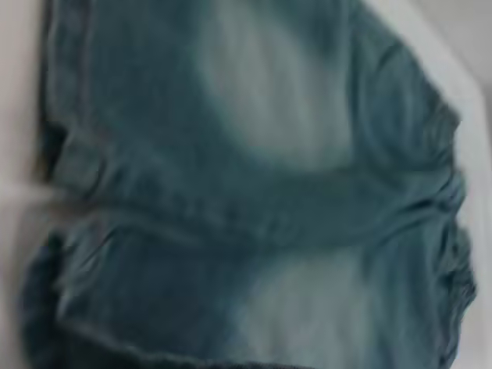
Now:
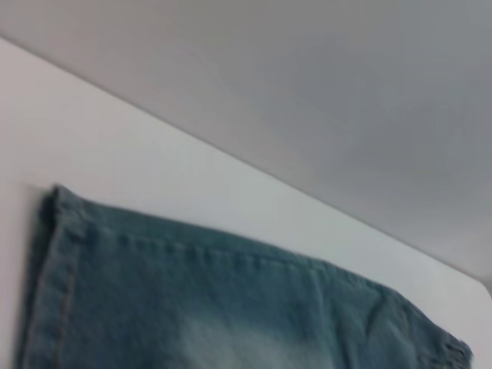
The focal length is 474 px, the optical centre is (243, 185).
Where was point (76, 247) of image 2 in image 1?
out of view
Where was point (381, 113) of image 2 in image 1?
out of view
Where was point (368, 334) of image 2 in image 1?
[378, 71]
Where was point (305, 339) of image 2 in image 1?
[324, 51]
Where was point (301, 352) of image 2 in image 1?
[319, 61]
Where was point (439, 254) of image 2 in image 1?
[453, 32]
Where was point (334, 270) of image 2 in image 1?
[360, 1]
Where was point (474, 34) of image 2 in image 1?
out of view
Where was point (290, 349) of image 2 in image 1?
[310, 53]
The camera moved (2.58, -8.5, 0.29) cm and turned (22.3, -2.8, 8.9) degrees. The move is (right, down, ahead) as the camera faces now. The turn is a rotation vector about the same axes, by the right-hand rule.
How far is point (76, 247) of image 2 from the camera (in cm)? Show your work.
Match in image 1: out of view, so can't triangulate
Estimated depth ~ 26.1 cm
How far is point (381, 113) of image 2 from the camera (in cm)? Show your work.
Match in image 1: out of view, so can't triangulate
Estimated depth ~ 39.3 cm
